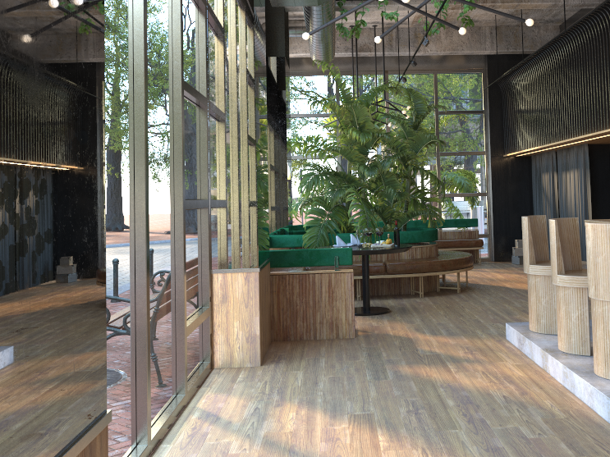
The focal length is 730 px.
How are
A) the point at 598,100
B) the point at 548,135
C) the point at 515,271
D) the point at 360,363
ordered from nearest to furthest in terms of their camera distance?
the point at 360,363, the point at 598,100, the point at 548,135, the point at 515,271

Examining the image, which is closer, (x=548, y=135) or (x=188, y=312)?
(x=188, y=312)

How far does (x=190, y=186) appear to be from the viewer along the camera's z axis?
18.0ft

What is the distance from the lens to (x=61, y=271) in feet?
5.66

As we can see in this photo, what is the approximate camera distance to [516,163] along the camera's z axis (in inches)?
542

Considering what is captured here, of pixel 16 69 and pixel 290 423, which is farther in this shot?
pixel 290 423

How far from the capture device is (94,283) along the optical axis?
195 centimetres

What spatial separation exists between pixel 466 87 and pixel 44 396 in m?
13.3

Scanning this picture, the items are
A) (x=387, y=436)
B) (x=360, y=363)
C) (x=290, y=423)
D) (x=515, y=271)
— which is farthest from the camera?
(x=515, y=271)

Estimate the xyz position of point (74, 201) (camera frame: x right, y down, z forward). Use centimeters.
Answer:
(-54, -7, 180)

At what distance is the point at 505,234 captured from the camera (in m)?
13.8

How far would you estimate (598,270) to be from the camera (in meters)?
4.47

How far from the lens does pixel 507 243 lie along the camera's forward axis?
45.5ft

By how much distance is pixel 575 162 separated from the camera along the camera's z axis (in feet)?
36.0

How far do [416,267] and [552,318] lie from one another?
11.4ft

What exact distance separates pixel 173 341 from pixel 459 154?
33.1 feet

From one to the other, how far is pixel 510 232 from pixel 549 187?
1.68 meters

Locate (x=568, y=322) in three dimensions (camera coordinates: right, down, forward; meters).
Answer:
(1.91, 0.69, 5.22)

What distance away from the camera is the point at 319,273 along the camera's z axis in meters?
7.08

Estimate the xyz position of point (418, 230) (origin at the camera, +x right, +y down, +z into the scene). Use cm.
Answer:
(169, 3, 1081)

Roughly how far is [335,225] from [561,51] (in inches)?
161

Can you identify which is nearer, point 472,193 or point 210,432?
point 210,432

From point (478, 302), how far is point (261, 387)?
426 cm
